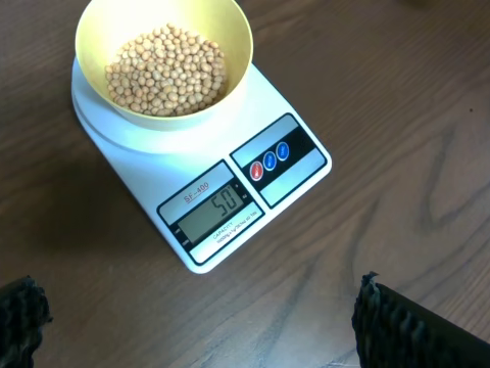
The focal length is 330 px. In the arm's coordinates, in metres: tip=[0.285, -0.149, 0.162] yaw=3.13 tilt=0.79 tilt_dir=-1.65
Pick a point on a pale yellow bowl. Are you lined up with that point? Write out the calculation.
Pale yellow bowl: pixel (115, 19)
Going straight down, the gripper lands at: (187, 299)
Offset right in the picture ~ -0.060 m
Offset up in the picture ~ 0.196 m
Picture right, in the arm's axes = (cos(yaw), sin(yaw)) = (cos(3.13), sin(3.13)) = (-1.000, 0.012)
Picture up, in the arm's axes = (-sin(yaw), cos(yaw)) = (-0.012, -1.000)
Move = offset right * picture right + offset up * picture up = -0.060 * (-1.000, 0.012) + 0.196 * (-0.012, -1.000) = (0.058, -0.197) m
Goal = tip + move = (0.285, -0.149) + (0.058, -0.197) = (0.343, -0.346) m
Length of the move = sqrt(0.058**2 + (-0.197)**2) = 0.205 m
Lined up (within 0.02 m)? 0.205 >= 0.02, so no
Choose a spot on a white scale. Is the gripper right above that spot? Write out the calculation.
White scale: pixel (215, 175)
Going straight down, the gripper lands at: (187, 299)
Offset right in the picture ~ 0.020 m
Offset up in the picture ~ 0.093 m
Picture right, in the arm's axes = (cos(yaw), sin(yaw)) = (cos(3.13), sin(3.13)) = (-1.000, 0.012)
Picture up, in the arm's axes = (-sin(yaw), cos(yaw)) = (-0.012, -1.000)
Move = offset right * picture right + offset up * picture up = 0.020 * (-1.000, 0.012) + 0.093 * (-0.012, -1.000) = (-0.021, -0.093) m
Goal = tip + move = (0.285, -0.149) + (-0.021, -0.093) = (0.264, -0.242) m
Length of the move = sqrt((-0.021)**2 + (-0.093)**2) = 0.095 m
Lined up (within 0.02 m)? 0.095 >= 0.02, so no
